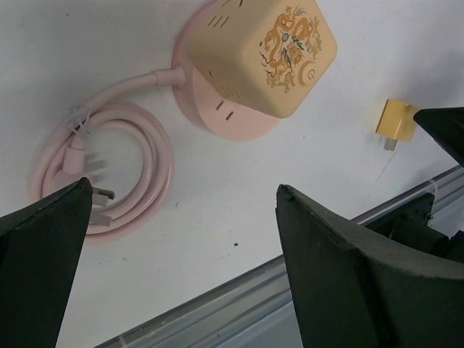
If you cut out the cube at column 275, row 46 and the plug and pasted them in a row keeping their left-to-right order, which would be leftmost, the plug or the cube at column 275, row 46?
the cube
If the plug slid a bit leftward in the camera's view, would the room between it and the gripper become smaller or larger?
smaller
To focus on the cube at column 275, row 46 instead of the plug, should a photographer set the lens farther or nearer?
nearer
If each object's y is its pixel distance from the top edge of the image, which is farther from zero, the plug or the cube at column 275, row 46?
the plug
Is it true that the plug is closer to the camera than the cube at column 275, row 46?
no
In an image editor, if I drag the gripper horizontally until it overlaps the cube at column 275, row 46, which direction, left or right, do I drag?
right
